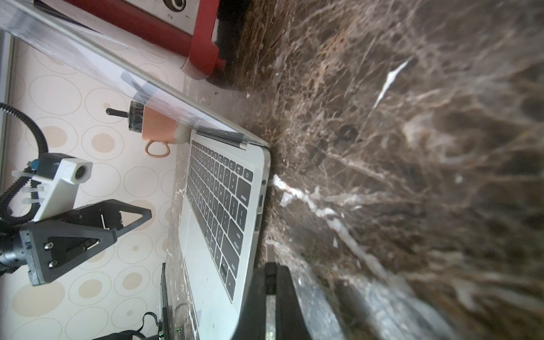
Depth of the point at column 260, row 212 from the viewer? 5.2 in
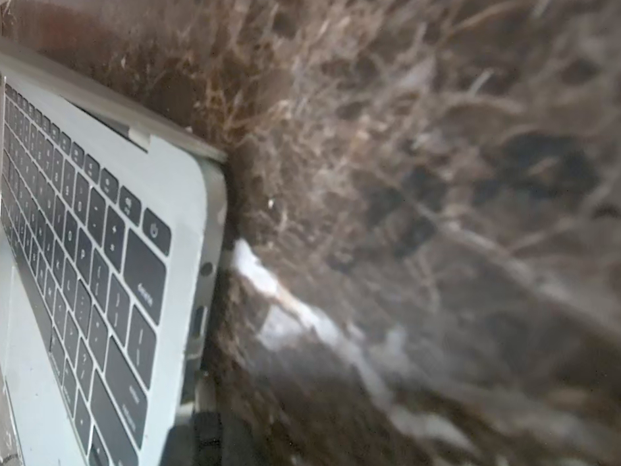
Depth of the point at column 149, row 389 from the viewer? 4.5 in
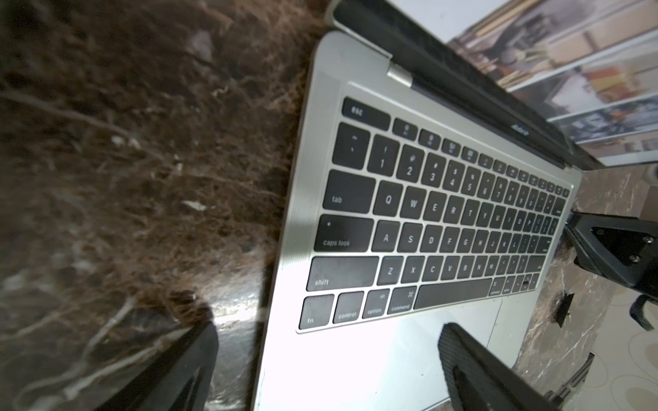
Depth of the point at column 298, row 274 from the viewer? 4.0 in
